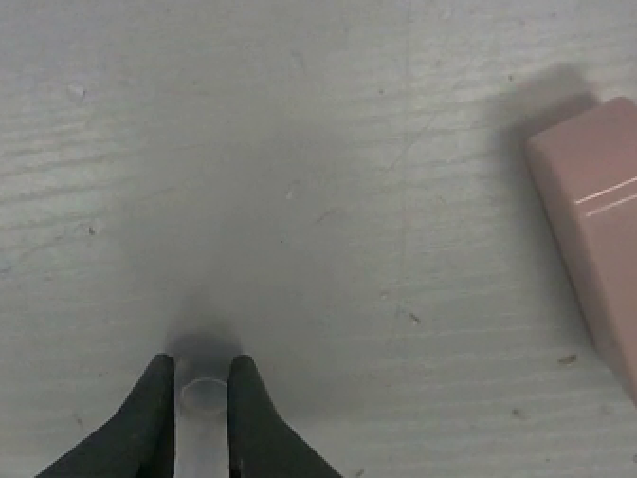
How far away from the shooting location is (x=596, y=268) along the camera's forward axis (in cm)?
12.1

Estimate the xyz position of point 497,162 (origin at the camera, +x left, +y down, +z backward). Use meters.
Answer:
(-0.031, -0.013, -0.136)

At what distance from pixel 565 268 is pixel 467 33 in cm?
4.9

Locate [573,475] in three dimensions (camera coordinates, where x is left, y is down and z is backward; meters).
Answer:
(-0.056, 0.052, -0.166)

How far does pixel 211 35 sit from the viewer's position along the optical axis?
12.3cm

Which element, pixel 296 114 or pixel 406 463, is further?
pixel 406 463

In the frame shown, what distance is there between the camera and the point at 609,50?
0.129m

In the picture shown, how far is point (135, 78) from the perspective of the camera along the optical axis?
12.5 centimetres

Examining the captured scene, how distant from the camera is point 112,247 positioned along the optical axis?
13.6 cm

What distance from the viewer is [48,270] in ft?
0.450

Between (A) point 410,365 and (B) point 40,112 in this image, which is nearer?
(B) point 40,112

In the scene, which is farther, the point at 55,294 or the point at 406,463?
the point at 406,463

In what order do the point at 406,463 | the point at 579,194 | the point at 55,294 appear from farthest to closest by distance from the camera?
the point at 406,463 → the point at 55,294 → the point at 579,194

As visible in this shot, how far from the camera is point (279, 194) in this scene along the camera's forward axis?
0.135m

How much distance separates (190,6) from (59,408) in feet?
0.282

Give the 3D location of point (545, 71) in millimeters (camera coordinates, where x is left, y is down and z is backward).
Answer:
(-37, -28, -130)

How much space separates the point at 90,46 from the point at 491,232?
0.079 m

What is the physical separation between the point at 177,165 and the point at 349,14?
39 mm

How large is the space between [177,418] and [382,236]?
0.058 m

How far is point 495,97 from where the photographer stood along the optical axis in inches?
5.16

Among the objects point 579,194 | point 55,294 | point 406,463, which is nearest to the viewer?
point 579,194

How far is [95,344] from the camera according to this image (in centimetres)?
14.4

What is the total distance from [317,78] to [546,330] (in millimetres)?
68
